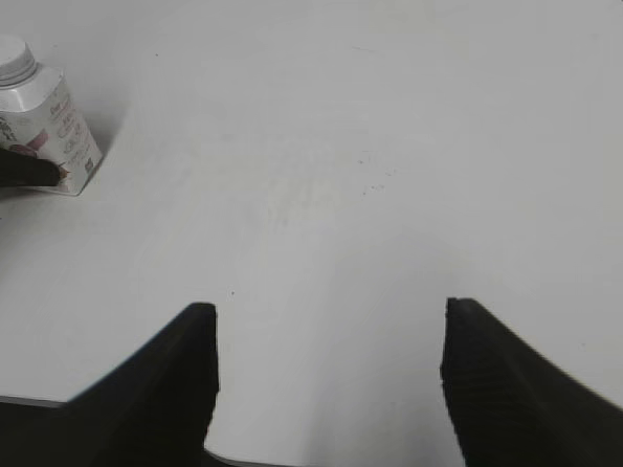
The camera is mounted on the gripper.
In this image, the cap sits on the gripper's left.
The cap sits 0.365 m from the camera.
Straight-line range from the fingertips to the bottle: 0.362 m.
